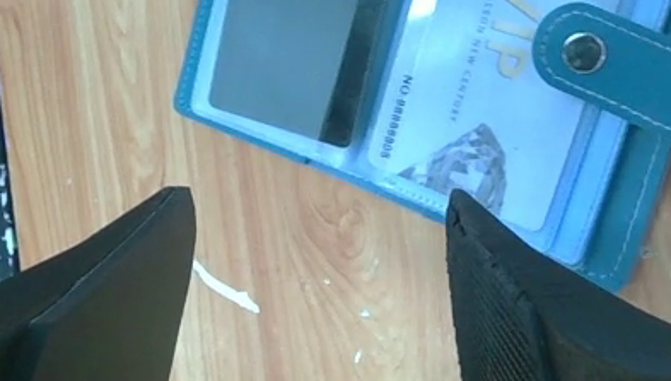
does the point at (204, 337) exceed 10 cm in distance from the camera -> yes
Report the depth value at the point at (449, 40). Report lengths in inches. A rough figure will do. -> Estimated at 8 in.
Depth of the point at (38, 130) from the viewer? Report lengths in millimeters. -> Somewhere near 308 mm.
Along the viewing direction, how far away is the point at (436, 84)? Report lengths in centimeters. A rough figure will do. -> I'd estimate 20 cm.
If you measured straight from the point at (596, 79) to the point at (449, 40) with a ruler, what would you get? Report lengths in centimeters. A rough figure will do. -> Best guess: 4 cm.
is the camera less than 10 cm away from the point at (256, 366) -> no
